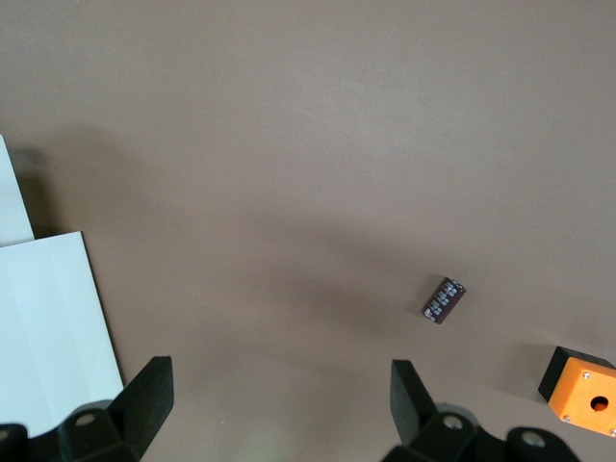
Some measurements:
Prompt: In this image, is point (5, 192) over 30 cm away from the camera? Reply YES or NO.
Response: YES

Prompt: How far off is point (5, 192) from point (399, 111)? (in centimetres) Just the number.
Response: 55.0

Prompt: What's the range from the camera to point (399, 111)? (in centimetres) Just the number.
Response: 50.0

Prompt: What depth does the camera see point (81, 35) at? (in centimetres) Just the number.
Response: 53.9

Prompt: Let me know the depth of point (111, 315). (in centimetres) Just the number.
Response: 61.7

